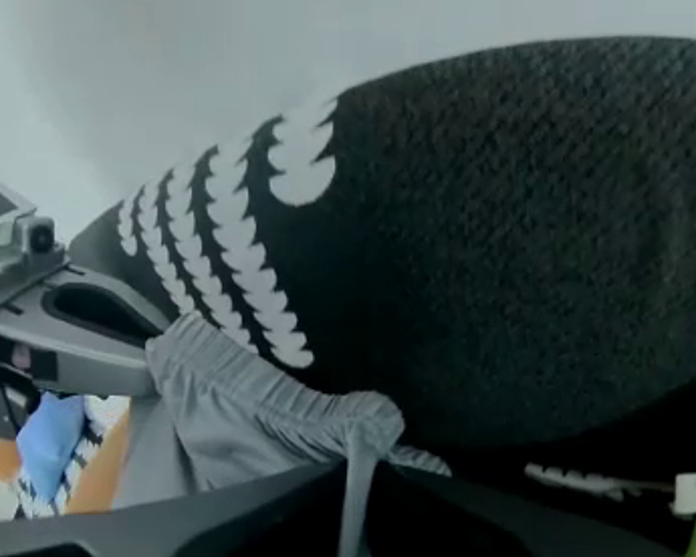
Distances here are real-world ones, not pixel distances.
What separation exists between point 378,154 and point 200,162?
155mm

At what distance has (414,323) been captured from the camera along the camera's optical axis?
0.167 meters

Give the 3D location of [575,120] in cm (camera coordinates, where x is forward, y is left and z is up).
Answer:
(9.4, -8.5, 6.3)

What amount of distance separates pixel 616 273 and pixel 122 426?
51.5 centimetres

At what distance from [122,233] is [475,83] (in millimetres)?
374

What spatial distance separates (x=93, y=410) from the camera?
479 millimetres

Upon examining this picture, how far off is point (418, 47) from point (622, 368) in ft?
0.645

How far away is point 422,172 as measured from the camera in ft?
0.430

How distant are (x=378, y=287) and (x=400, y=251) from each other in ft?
0.088

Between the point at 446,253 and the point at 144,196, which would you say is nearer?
the point at 446,253

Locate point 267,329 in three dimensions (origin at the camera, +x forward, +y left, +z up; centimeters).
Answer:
(24.4, 6.6, -4.1)

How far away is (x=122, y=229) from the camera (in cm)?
31.5

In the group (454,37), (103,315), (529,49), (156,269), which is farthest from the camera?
(156,269)

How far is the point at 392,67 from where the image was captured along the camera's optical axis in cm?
15.5

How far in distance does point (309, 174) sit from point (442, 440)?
0.700 ft

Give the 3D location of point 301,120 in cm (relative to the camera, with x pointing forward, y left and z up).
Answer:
(16.6, 2.7, 9.0)

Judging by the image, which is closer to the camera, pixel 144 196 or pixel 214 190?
pixel 214 190

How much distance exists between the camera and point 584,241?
106mm

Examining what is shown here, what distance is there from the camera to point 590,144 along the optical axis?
0.305 ft

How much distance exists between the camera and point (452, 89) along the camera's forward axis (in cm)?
11.9

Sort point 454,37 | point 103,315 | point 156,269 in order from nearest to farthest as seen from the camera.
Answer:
point 454,37, point 103,315, point 156,269

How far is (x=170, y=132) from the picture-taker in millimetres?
249
